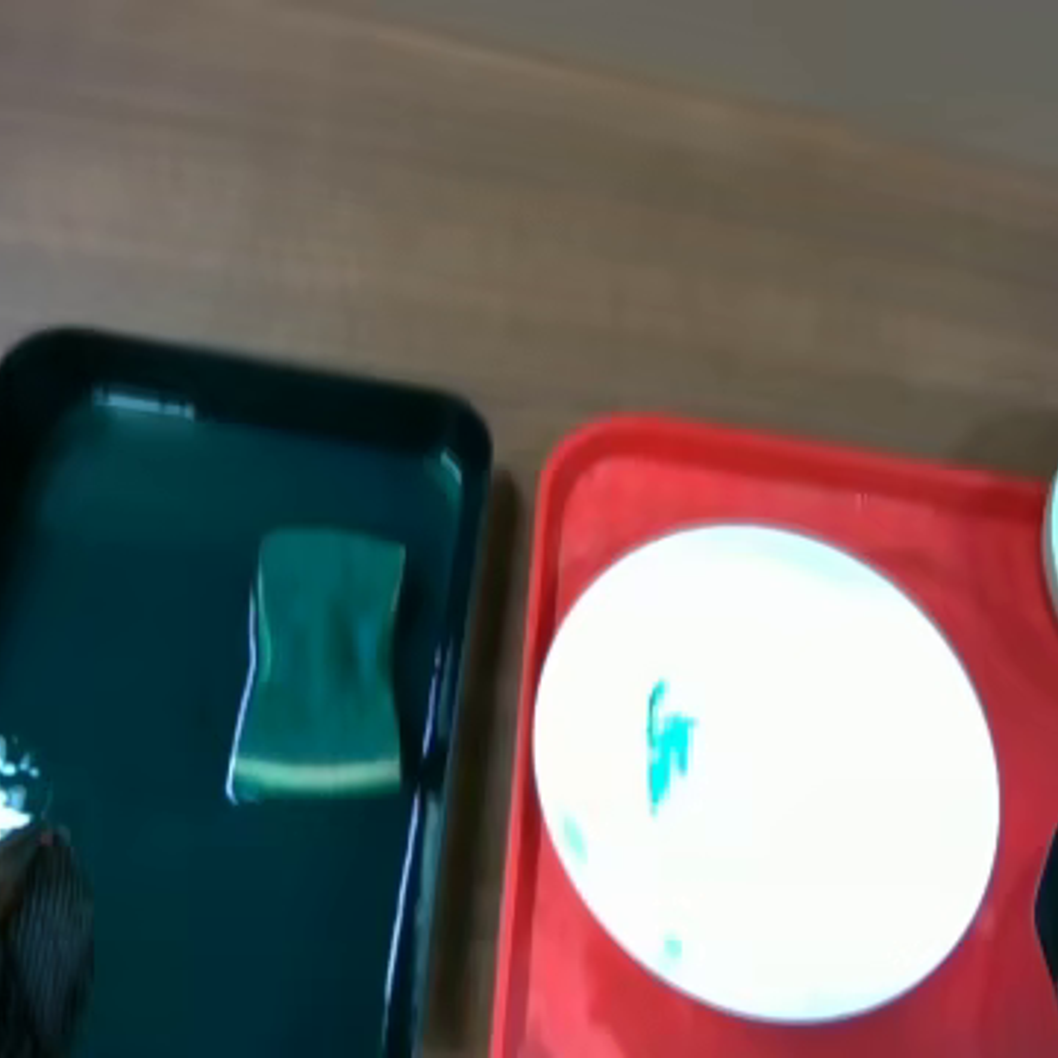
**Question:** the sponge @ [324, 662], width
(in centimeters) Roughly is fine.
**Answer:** 5 cm.

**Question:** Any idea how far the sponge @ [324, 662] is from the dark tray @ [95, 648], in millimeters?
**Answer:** 88 mm.

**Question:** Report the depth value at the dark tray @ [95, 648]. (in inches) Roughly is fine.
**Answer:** 14 in.

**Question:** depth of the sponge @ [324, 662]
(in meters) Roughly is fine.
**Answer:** 0.33 m.

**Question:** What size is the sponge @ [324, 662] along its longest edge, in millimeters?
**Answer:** 96 mm.

